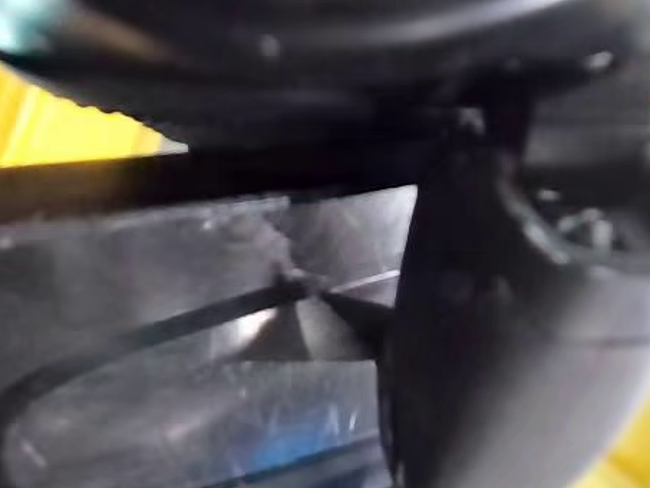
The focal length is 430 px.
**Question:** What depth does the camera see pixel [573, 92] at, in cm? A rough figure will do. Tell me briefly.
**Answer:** Relative to the camera, pixel [573, 92] sits at a depth of 5 centimetres.

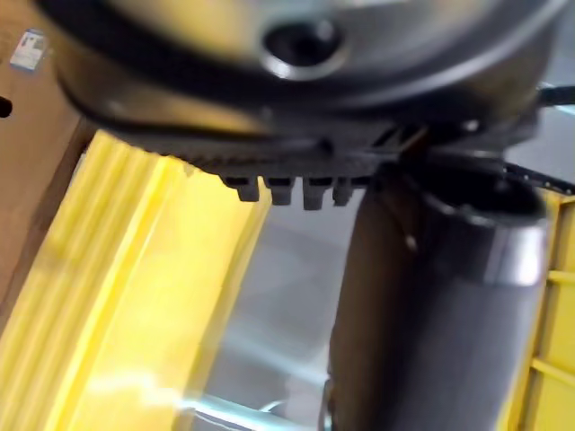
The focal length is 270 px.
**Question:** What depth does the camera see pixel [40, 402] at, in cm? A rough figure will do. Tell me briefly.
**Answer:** Relative to the camera, pixel [40, 402] sits at a depth of 15 centimetres.

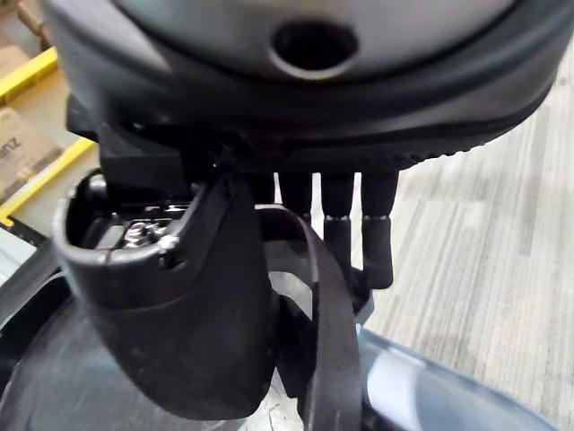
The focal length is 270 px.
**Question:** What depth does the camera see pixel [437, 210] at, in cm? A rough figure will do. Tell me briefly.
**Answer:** Relative to the camera, pixel [437, 210] sits at a depth of 70 centimetres.

